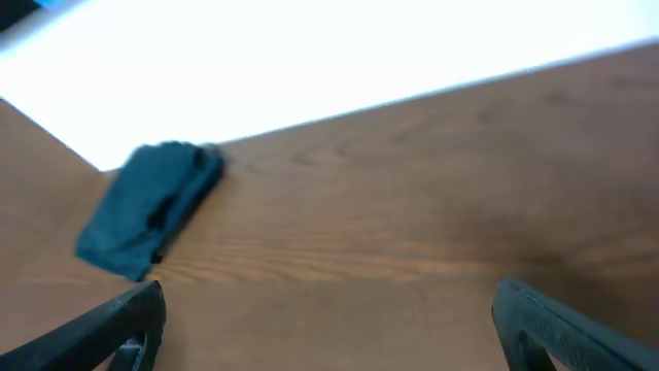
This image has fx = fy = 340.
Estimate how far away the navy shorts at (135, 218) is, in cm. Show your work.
Real span: about 30.5 cm
Opposite edges: (100, 267), (191, 144)
Span in the image = sqrt((191 - 100)^2 + (267 - 144)^2) = 153 px
Depth = focal length * real span / span in the image = 340 * 30.5 / 153 = 67.8 cm
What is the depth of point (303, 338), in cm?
40.9
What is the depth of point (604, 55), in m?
0.476
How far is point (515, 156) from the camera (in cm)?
44.0
